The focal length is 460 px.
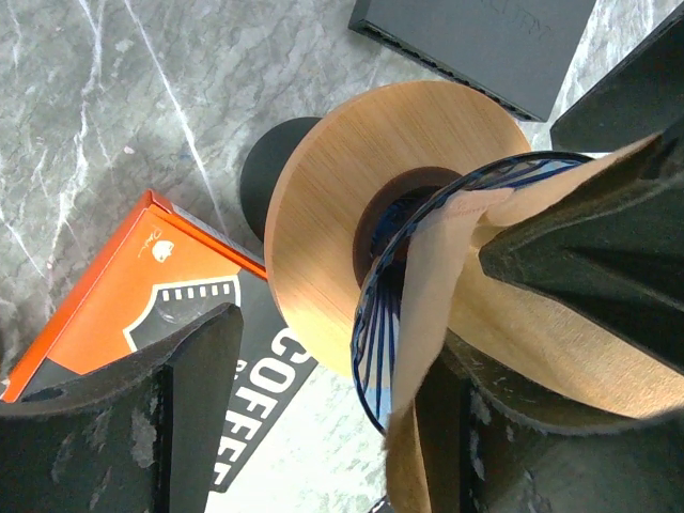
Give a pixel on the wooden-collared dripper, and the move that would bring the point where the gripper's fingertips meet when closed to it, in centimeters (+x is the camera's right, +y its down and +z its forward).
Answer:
(328,214), offset (0.2, -3.3, 1.0)

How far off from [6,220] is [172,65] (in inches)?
4.82

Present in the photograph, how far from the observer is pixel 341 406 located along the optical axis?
1.199 ft

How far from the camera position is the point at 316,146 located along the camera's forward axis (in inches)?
5.95

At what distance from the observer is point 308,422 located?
14.08 inches

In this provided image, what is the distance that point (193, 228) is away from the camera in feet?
0.758

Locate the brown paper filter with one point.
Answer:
(423, 278)

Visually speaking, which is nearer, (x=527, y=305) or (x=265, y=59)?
(x=527, y=305)

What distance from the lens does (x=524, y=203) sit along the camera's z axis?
129 mm

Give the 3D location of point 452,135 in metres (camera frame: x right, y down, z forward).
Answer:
(0.041, -0.045, 0.170)

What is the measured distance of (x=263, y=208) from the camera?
10.69 inches

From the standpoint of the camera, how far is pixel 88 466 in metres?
0.061

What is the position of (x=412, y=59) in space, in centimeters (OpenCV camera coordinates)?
(4.7, -13.1, 30.7)

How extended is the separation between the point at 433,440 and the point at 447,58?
0.253 m

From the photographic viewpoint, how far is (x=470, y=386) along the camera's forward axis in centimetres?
8.3

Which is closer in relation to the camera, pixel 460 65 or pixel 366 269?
pixel 366 269

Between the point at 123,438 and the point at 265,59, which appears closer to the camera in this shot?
the point at 123,438

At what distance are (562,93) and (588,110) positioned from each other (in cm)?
22.1
